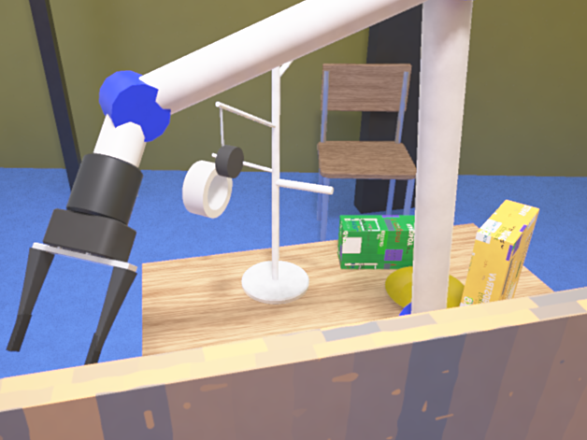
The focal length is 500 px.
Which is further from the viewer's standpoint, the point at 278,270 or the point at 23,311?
the point at 278,270

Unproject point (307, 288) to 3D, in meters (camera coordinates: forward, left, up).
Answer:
(1.028, -0.028, -0.141)

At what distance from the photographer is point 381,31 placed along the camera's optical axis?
7.855 feet

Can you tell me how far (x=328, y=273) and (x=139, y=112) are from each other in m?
0.67

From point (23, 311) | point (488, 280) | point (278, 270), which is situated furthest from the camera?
point (278, 270)

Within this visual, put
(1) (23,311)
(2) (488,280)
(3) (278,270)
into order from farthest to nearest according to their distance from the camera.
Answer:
(3) (278,270), (2) (488,280), (1) (23,311)

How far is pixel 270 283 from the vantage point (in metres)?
1.03

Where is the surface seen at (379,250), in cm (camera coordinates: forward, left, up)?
(108.6, -18.4, -6.7)

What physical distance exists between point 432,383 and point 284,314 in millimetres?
711

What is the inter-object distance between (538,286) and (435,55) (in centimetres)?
72.3

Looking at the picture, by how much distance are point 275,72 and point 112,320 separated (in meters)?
0.52

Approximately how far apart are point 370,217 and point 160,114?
0.68m

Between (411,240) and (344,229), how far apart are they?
0.15 m

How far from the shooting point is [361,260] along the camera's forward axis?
1.10 metres

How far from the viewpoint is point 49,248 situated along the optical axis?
499mm

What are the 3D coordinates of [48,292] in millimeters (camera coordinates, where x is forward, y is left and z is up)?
(2164, 1091, -325)

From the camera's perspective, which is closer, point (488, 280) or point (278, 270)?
point (488, 280)

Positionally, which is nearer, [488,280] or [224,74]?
[224,74]

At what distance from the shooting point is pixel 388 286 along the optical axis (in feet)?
3.39

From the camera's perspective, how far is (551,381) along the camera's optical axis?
29.8cm

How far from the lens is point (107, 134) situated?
508 millimetres

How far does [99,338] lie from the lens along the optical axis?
46.4 cm

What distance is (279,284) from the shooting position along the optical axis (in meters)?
1.03
